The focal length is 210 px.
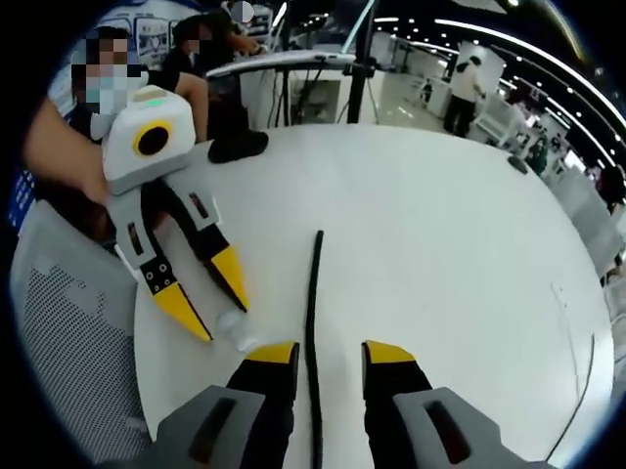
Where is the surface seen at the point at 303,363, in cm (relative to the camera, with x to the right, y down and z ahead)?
(-1.4, 9.2, 13.7)

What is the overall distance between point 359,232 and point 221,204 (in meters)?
0.164

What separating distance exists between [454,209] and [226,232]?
0.298 metres

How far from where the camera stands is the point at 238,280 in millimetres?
144

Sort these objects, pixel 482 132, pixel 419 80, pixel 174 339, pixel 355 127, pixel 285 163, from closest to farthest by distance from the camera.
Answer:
pixel 174 339 < pixel 285 163 < pixel 355 127 < pixel 482 132 < pixel 419 80

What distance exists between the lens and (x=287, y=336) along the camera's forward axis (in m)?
0.149

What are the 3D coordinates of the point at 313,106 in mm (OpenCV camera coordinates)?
(-93, -1519, 1939)

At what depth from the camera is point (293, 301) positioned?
0.548ft

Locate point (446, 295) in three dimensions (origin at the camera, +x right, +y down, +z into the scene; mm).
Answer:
(124, 53, 175)

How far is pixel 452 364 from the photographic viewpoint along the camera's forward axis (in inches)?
5.28

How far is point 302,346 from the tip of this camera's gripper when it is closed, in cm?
3.3

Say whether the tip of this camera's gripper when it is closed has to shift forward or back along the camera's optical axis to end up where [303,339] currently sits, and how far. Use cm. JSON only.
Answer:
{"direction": "forward", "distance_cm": 2.3}

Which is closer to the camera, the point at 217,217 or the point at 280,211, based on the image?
the point at 217,217

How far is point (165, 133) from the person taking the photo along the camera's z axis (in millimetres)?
91

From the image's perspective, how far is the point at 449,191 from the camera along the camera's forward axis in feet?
0.908

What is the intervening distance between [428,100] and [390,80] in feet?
4.560

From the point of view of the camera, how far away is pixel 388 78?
11.937 ft

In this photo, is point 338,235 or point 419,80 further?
point 419,80

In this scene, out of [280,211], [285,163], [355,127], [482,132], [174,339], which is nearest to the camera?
[174,339]

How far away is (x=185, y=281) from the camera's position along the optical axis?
167 mm

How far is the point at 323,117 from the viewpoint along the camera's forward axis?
193.9cm

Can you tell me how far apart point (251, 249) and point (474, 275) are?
0.811ft

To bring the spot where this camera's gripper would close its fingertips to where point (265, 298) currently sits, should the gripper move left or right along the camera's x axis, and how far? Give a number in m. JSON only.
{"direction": "left", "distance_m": 0.052}

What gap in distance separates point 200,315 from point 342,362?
0.415ft

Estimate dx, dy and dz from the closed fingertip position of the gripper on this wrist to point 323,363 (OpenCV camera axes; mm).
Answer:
(-3, 31, 13)

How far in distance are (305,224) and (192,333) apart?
0.155 metres

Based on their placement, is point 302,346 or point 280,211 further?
point 280,211
